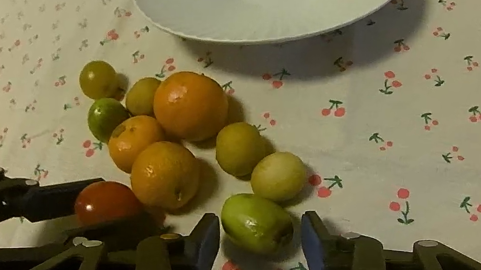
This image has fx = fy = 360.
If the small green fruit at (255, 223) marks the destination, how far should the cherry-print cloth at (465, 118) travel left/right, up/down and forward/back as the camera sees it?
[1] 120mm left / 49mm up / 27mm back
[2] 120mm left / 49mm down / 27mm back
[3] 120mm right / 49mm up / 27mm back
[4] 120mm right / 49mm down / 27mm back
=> [2]
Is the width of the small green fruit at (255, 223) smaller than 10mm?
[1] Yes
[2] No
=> [2]
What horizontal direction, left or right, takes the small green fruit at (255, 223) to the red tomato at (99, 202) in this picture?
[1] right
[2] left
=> [2]
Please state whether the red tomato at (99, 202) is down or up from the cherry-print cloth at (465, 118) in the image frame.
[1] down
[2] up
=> [1]
